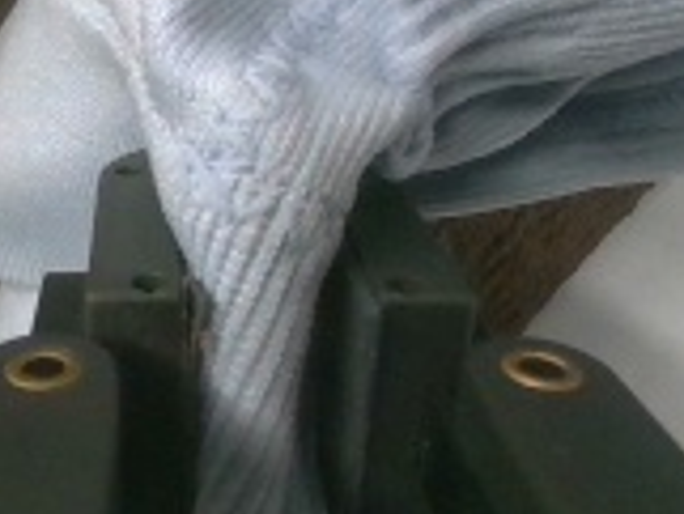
does point (567, 486) exceed 90 mm in distance from the camera -> nope
Depth estimate for point (312, 320), please. Use millimetres. -> 85 mm
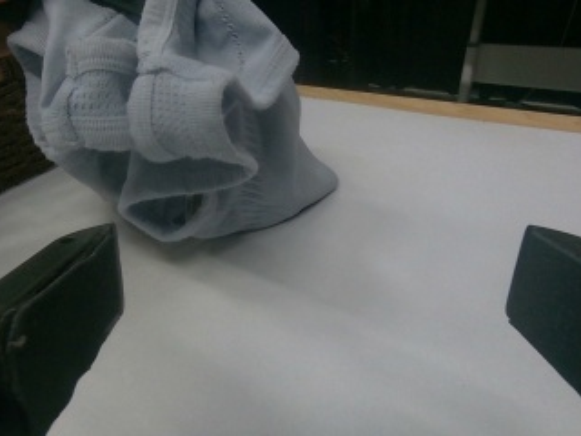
does point (158, 322) exceed 100 mm in distance from the camera -> yep
Depth estimate for point (554, 198), please. Use millimetres. -> 297 mm
